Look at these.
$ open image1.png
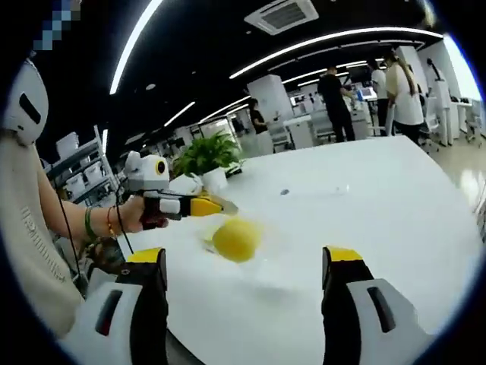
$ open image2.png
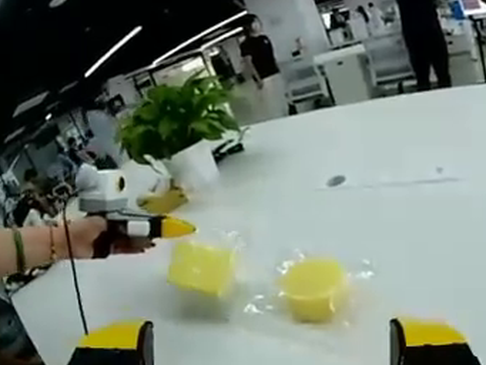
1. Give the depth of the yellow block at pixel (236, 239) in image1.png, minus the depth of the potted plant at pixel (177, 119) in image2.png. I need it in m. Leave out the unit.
-0.539
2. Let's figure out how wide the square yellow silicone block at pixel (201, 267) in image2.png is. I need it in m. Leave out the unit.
0.068
